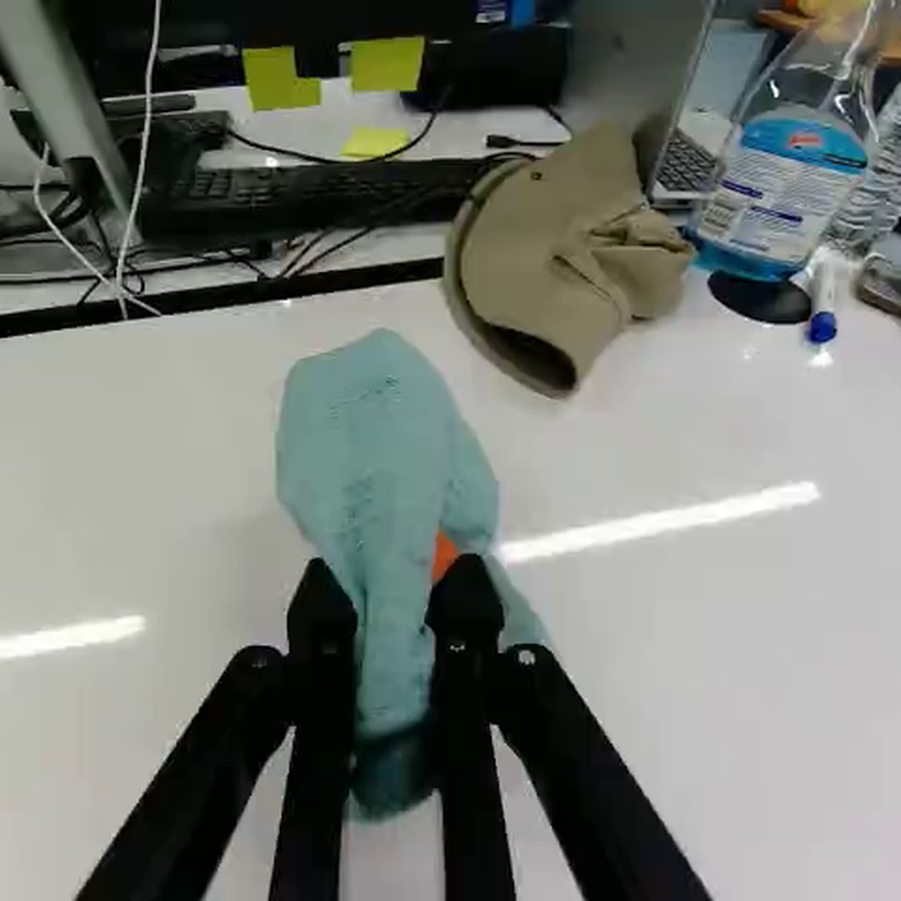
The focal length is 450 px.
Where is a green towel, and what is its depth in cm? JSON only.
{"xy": [381, 470], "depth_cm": 12.7}
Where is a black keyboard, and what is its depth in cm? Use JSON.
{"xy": [273, 201], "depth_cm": 43.2}
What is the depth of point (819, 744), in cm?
19.9
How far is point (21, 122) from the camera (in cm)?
42.1
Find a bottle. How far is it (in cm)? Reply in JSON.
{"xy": [794, 158], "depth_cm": 34.1}
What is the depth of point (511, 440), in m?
0.31
